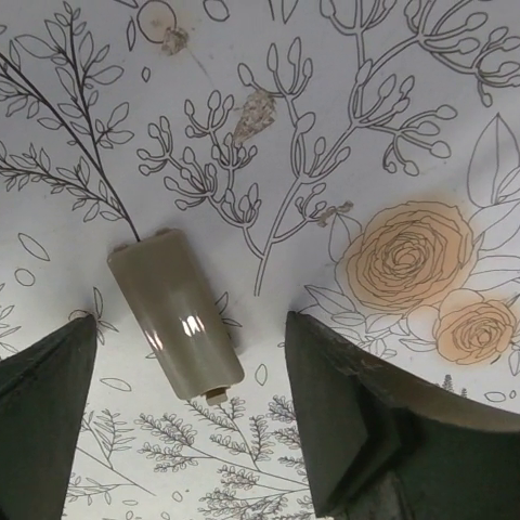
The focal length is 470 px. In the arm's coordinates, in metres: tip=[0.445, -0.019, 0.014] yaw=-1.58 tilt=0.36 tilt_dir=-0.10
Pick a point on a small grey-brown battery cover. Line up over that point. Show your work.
Small grey-brown battery cover: at (156, 271)
Where the gripper would land: (191, 323)
Gap right in the picture: about -0.010 m
Gap up in the picture: about 0.021 m
Picture right, in the arm's axes = (cos(yaw), sin(yaw)) = (cos(-1.58), sin(-1.58)) = (-0.009, -1.000)
Picture up, in the arm's axes = (-sin(yaw), cos(yaw)) = (1.000, -0.009)
Move = gap right * picture right + gap up * picture up = -0.010 * (-0.009, -1.000) + 0.021 * (1.000, -0.009) = (0.021, 0.010) m
New position = tip + move = (0.445, -0.019) + (0.021, 0.010) = (0.466, -0.009) m
Distance to move = sqrt(0.021^2 + 0.010^2) = 0.023 m
Lined up before the move (within 0.02 m)? 0.023 >= 0.02, so no
